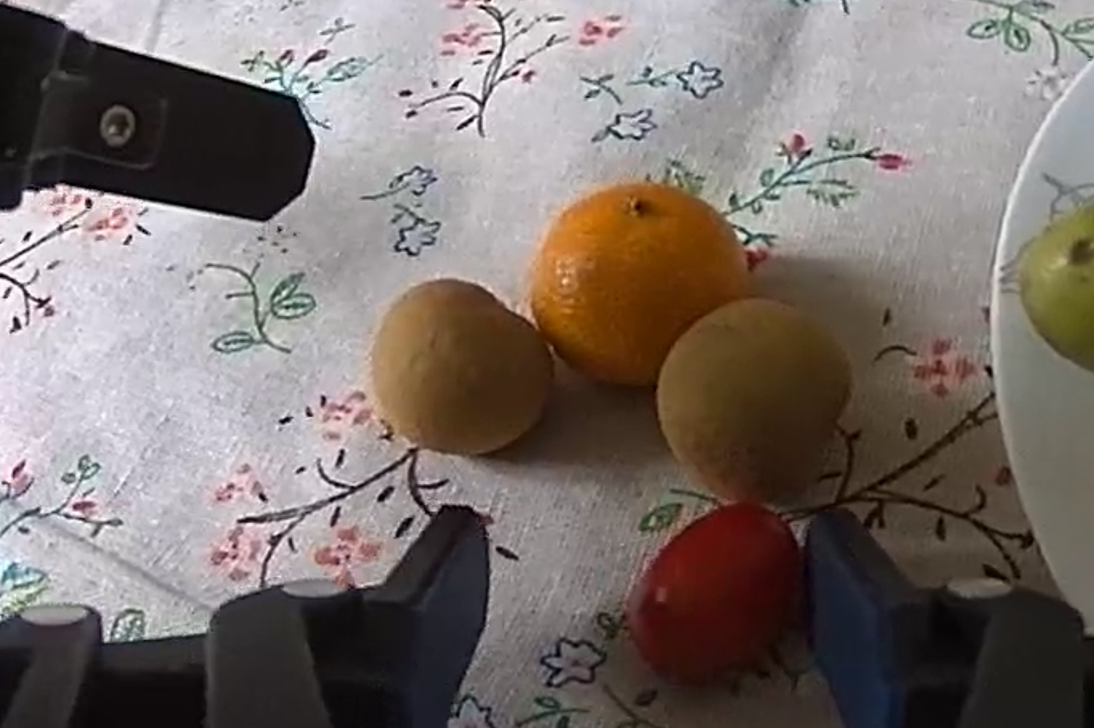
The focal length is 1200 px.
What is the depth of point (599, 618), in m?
0.170
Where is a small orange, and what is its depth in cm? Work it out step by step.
Location: (634, 266)
Endpoints: (555, 349), (704, 203)
Apparent size = √((704 − 555)² + (349 − 203)²) = 209 px
Physical size ≈ 3.3 cm
Distance = focal length × physical size / apparent size = 1200 × 3.3 / 209 = 18.9 cm
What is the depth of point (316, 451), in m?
0.202
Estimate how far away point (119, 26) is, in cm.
31.4
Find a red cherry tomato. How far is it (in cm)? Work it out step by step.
Location: (714, 598)
Endpoints: (649, 666), (787, 528)
Apparent size = √((787 − 649)² + (666 − 528)²) = 195 px
Physical size ≈ 2.6 cm
Distance = focal length × physical size / apparent size = 1200 × 2.6 / 195 = 16.0 cm
